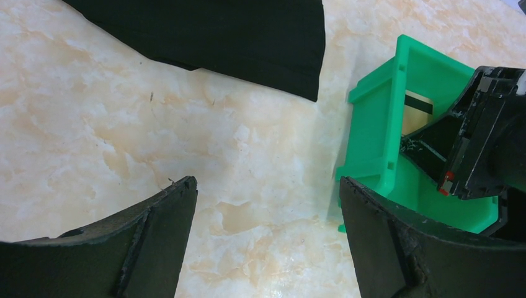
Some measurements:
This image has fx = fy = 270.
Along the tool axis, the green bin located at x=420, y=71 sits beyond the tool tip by 157 millimetres.
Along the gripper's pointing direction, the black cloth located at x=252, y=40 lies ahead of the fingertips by 179 millimetres.
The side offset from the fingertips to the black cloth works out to 15 millimetres to the left.
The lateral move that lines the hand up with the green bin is 158 millimetres to the right.
